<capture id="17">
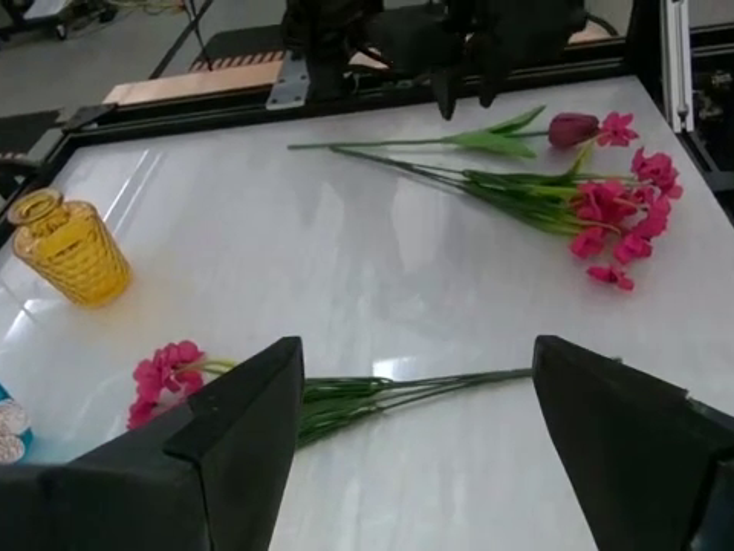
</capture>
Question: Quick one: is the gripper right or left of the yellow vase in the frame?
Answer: right

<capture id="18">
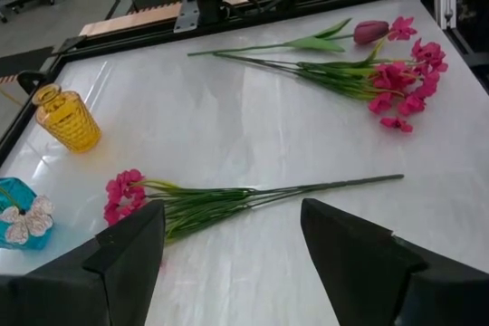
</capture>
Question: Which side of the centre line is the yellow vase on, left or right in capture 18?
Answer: left

